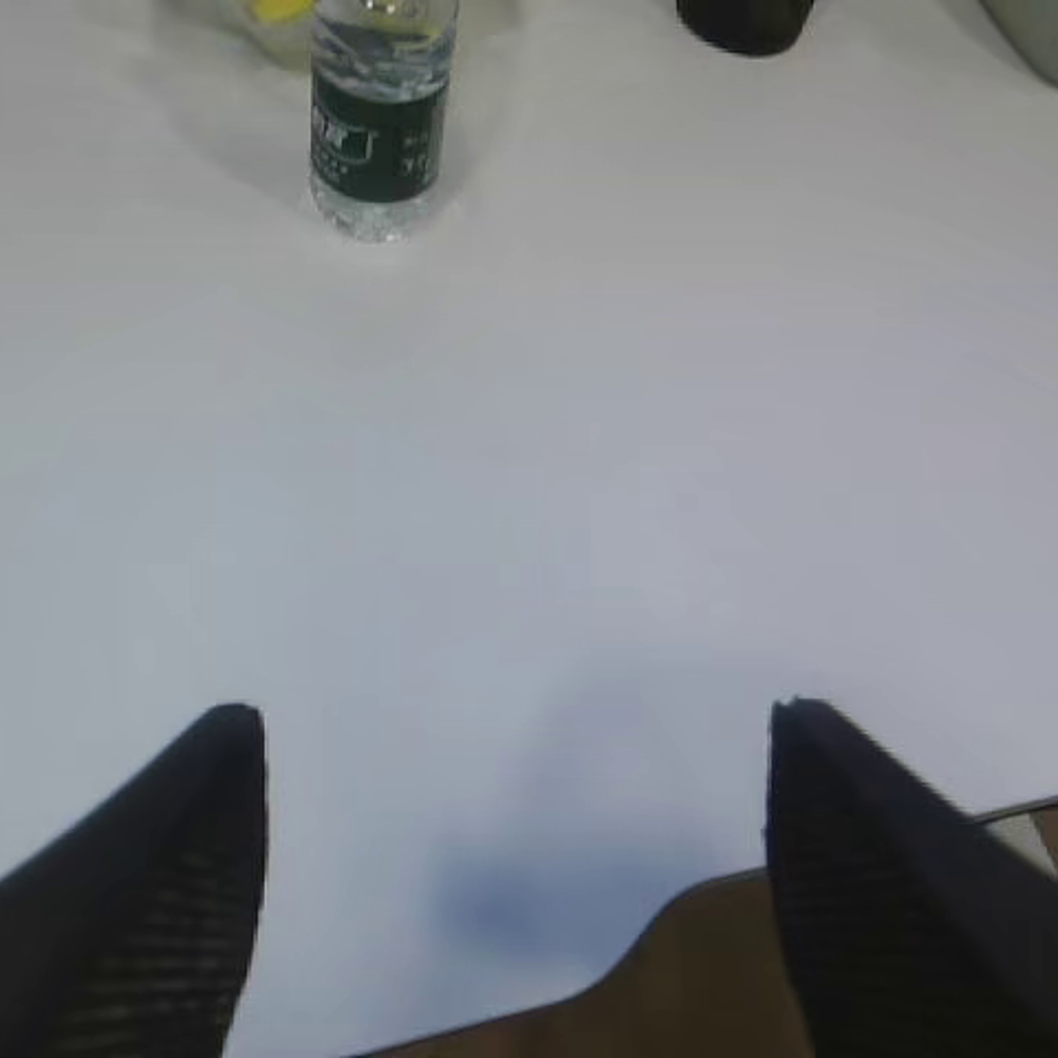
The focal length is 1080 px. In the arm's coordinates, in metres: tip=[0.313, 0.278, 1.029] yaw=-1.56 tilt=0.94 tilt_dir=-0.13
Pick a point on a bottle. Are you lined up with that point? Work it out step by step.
Bottle: at (382, 54)
Where the gripper would land if lowered vertically: (348, 1035)
Offset right in the image: about -0.021 m, ignoring height (the point only appears right of the landing spot because of the viewpoint)
Offset up in the image: about 0.339 m
Image right, in the arm's axes = (cos(yaw), sin(yaw)) = (cos(-1.56), sin(-1.56)) = (0.011, -1.000)
Image up, in the arm's axes = (-sin(yaw), cos(yaw)) = (1.000, 0.011)
Move = offset right * image right + offset up * image up = -0.021 * (0.011, -1.000) + 0.339 * (1.000, 0.011) = (0.339, 0.025) m
Target = tip + move = (0.313, 0.278) + (0.339, 0.025) = (0.652, 0.303) m
Length of the move = sqrt(0.339^2 + 0.025^2) = 0.340 m
Lined up (within 0.02 m)? 0.340 >= 0.02, so no
